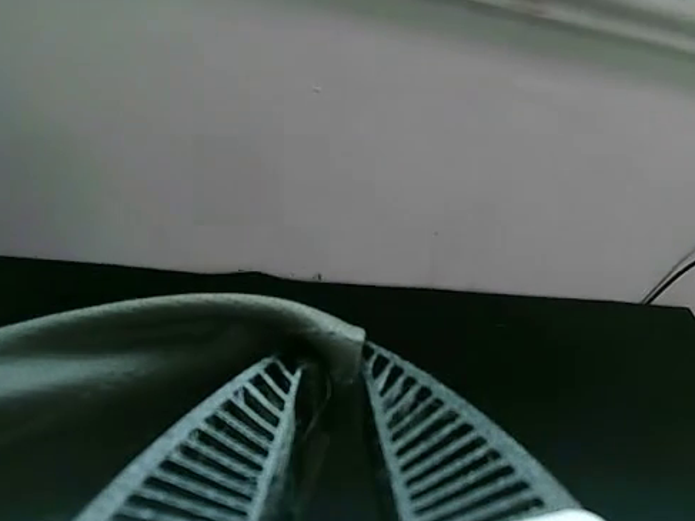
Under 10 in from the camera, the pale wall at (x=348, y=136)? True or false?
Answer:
false
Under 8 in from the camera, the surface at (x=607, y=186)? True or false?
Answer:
false
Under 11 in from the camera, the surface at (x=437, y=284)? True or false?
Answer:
false
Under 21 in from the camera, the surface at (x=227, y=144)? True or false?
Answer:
true
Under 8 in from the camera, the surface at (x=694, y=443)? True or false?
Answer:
false
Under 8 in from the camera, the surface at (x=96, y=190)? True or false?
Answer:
false
